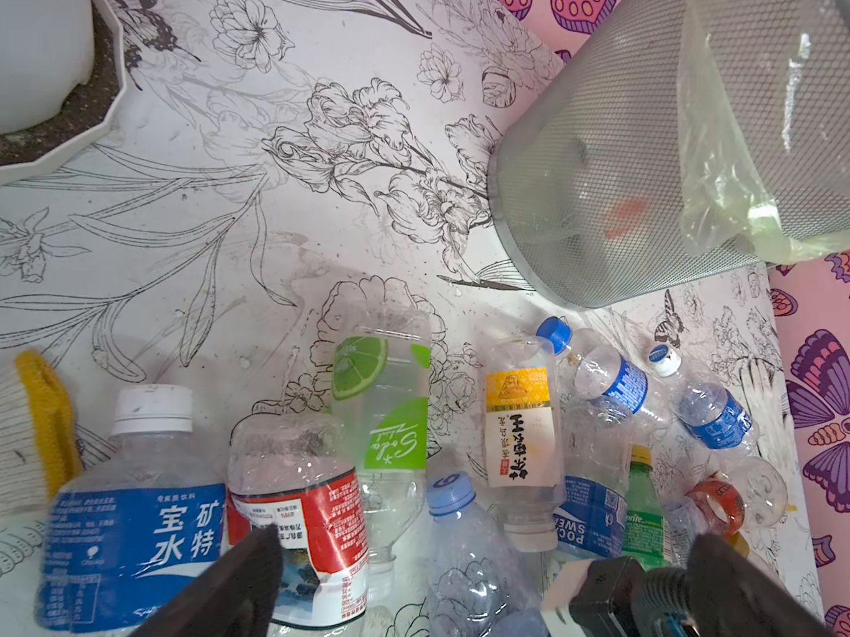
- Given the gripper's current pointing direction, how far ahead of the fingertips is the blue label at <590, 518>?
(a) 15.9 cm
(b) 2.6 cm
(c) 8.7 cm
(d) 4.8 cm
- a
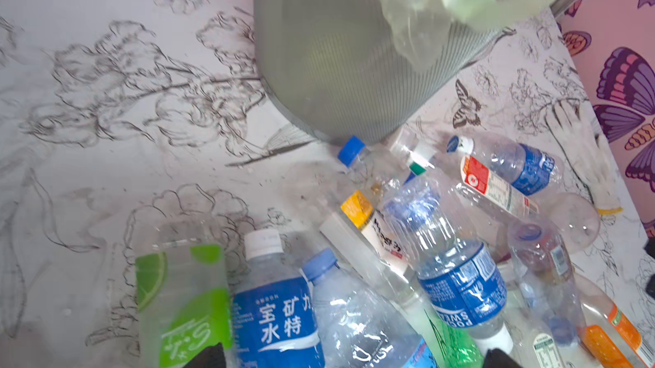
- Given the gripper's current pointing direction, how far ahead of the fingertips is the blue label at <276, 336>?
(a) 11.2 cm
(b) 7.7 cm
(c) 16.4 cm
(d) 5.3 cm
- b
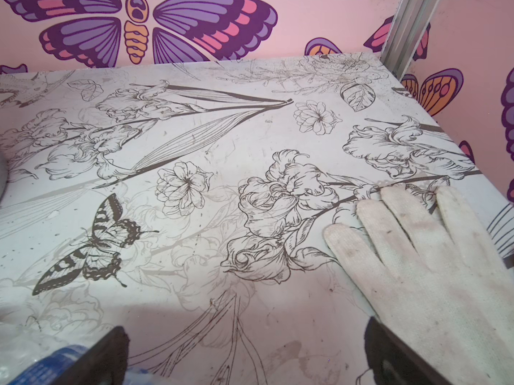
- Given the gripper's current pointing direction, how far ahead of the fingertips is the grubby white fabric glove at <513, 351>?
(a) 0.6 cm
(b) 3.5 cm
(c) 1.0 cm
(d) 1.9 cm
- b
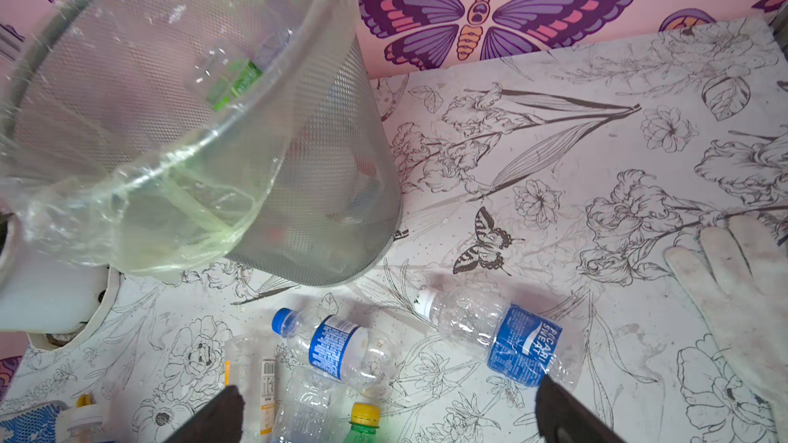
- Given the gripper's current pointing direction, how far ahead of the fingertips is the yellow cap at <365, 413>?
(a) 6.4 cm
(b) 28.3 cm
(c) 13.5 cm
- c
